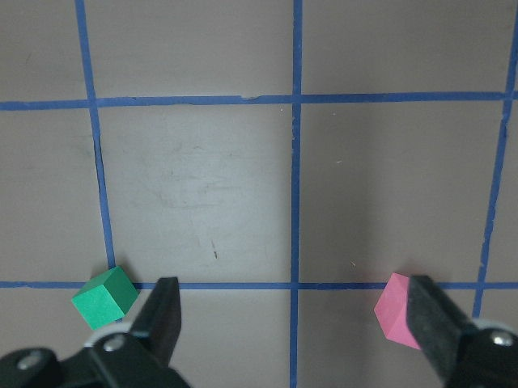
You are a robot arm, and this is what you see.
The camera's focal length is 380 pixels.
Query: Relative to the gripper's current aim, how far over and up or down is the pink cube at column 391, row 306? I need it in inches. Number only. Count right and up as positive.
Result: 5.2, -6.2
